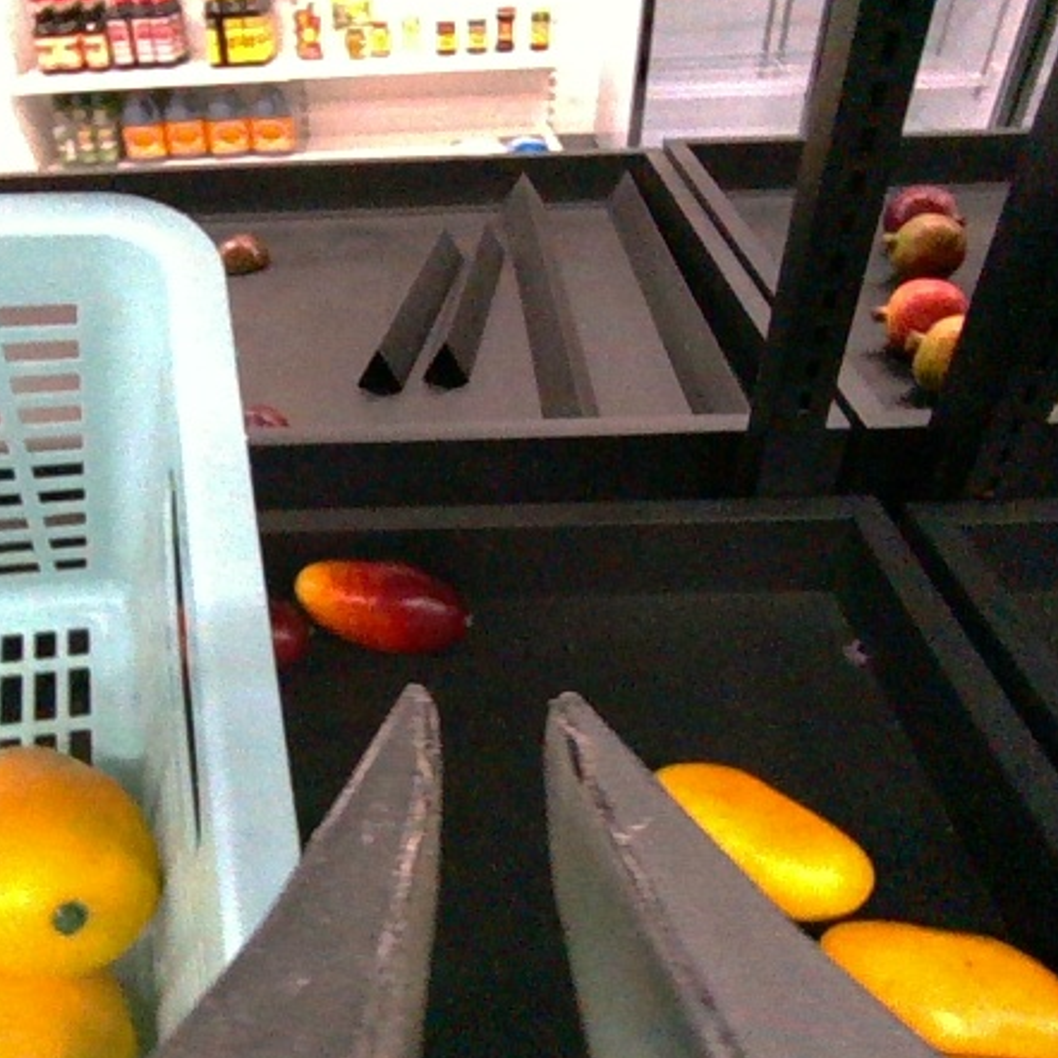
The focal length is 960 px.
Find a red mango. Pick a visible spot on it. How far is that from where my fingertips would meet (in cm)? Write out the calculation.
Where the fingertips would meet: at (482, 726), depth ≈ 10.0 cm
Red mango: at (386, 602), depth ≈ 66.4 cm
Forward = object depth − fingertip depth = 66.4 − 10.0 = 56.4 cm
Right of the fingertips ≈ -2.3 cm
Down from the fingertips ≈ 4.0 cm
Total distance = √(forward² + right² + down²) = √(56.4² + (-2.3)² + 4.0²) = 56.6 cm
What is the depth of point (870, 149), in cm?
57.9
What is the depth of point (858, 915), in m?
0.515
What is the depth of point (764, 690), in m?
0.656
